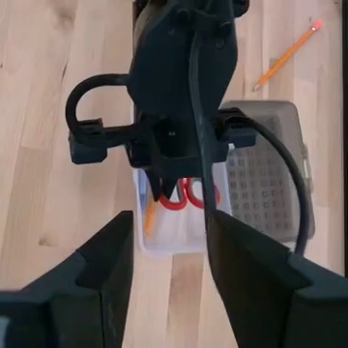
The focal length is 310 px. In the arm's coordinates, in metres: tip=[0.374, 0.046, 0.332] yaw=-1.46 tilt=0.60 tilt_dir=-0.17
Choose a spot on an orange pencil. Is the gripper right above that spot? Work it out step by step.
Orange pencil: pixel (149, 210)
Where the gripper would land: (97, 237)
Error right in the picture: about 0.072 m
Error up in the picture: about 0.039 m
Picture right, in the arm's axes = (cos(yaw), sin(yaw)) = (cos(-1.46), sin(-1.46)) = (0.111, -0.994)
Picture up, in the arm's axes = (-sin(yaw), cos(yaw)) = (0.994, 0.111)
Move = error right * picture right + error up * picture up = 0.072 * (0.111, -0.994) + 0.039 * (0.994, 0.111) = (0.047, -0.067) m
Target = tip + move = (0.374, 0.046) + (0.047, -0.067) = (0.421, -0.021) m
Length of the move = sqrt(0.047^2 + (-0.067)^2) = 0.082 m
Lined up (within 0.02 m)? 0.082 >= 0.02, so no
